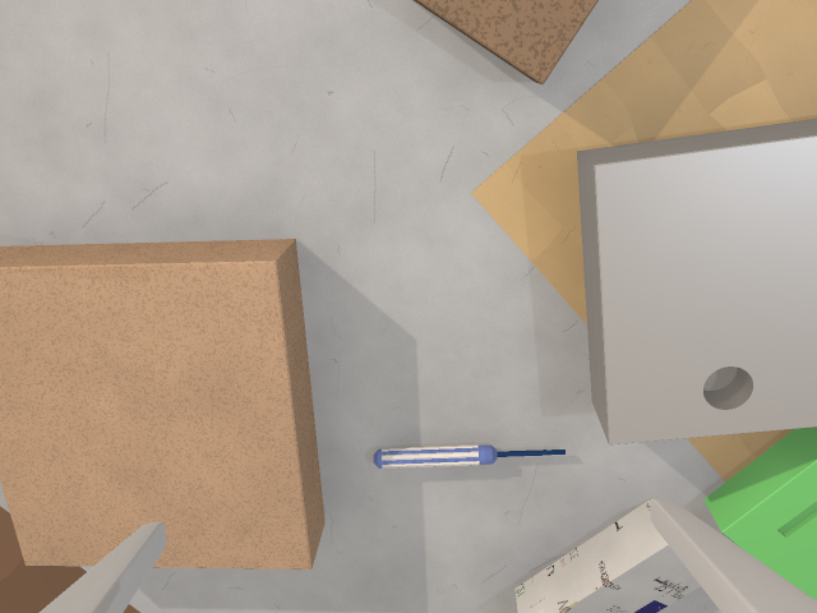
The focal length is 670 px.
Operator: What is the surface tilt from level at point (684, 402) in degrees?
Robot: About 0°
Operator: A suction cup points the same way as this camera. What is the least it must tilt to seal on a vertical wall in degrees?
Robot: About 69°
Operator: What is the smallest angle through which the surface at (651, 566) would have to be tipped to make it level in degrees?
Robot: About 29°
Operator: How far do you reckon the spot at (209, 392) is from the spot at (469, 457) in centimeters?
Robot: About 14cm
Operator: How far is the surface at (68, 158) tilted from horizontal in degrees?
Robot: About 0°
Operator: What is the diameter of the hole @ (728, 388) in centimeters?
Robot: About 2cm
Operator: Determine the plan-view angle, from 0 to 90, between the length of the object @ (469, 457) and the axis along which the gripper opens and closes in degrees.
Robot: About 3°
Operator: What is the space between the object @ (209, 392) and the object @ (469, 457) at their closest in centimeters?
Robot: About 3cm
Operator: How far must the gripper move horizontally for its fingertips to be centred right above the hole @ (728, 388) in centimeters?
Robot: About 15cm
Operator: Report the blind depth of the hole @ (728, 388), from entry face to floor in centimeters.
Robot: About 2cm
